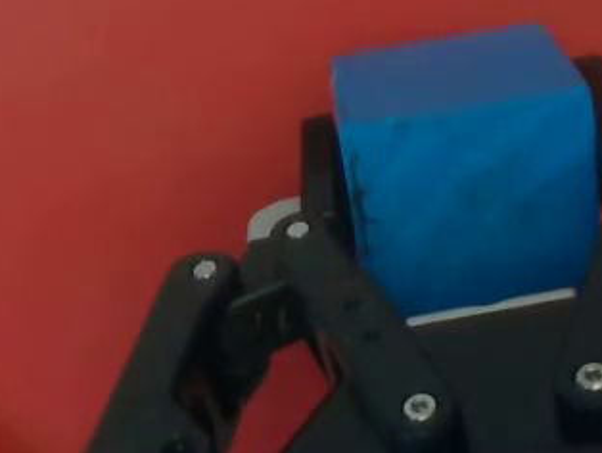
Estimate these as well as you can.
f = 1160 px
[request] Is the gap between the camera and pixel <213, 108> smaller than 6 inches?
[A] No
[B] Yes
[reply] A
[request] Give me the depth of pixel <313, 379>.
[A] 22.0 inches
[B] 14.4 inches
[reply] B
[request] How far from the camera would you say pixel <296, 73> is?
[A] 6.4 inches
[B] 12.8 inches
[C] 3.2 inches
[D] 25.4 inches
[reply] B
